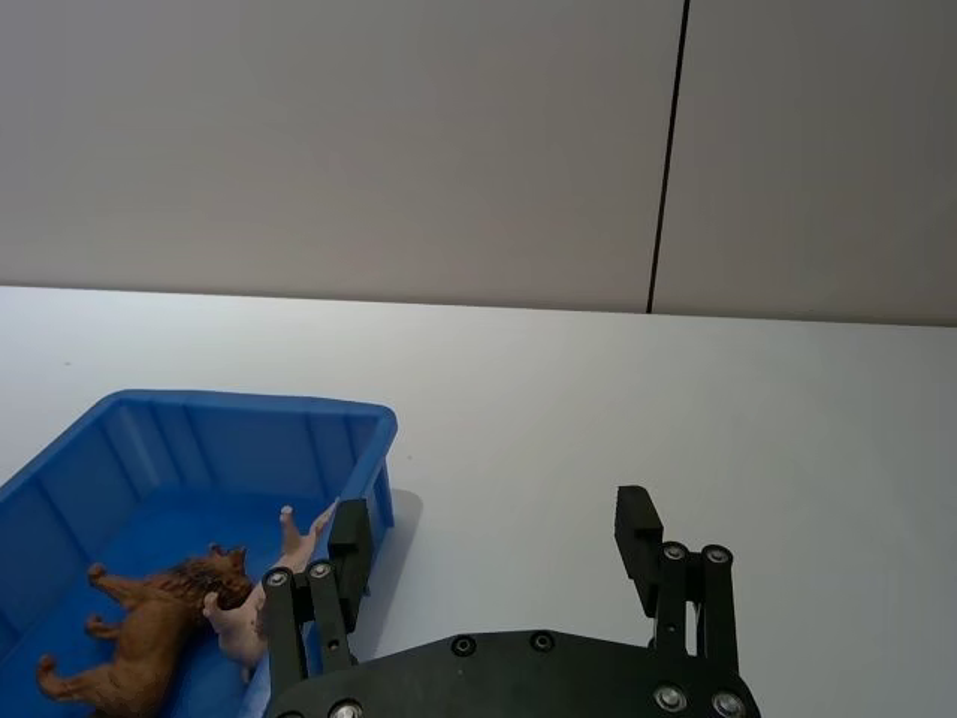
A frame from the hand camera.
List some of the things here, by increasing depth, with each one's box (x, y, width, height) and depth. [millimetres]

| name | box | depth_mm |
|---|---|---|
| pink pig figurine | [203, 500, 135, 182] | 255 |
| brown lion figurine | [36, 544, 217, 174] | 269 |
| blue plastic bin | [0, 390, 396, 328] | 363 |

